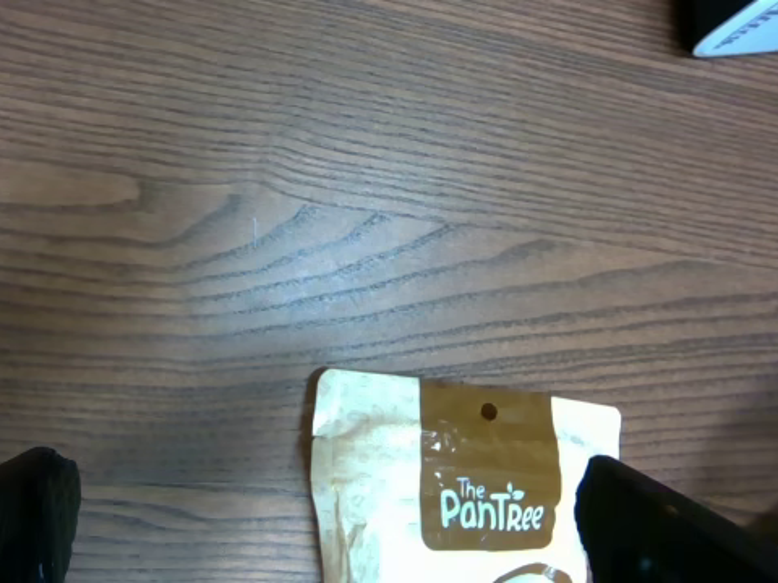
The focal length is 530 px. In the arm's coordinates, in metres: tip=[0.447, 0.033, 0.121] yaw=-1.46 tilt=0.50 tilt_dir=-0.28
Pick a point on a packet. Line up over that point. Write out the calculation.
Packet: pixel (448, 462)
Where the gripper would land: (256, 375)
Offset right in the image ≈ 0.076 m
Offset up in the image ≈ -0.034 m
Image right, in the arm's axes = (cos(yaw), sin(yaw)) = (cos(-1.46), sin(-1.46)) = (0.111, -0.994)
Image up, in the arm's axes = (-sin(yaw), cos(yaw)) = (0.994, 0.111)
Move = offset right × image right + offset up × image up = 0.076 × (0.111, -0.994) + (-0.034) × (0.994, 0.111) = (-0.025, -0.079) m
Target = tip + move = (0.447, 0.033) + (-0.025, -0.079) = (0.422, -0.046) m
Distance to move = √((-0.025)² + (-0.079)²) = 0.083 m
Lined up before the move (within 0.02 m)? 0.083 ≥ 0.02, so no
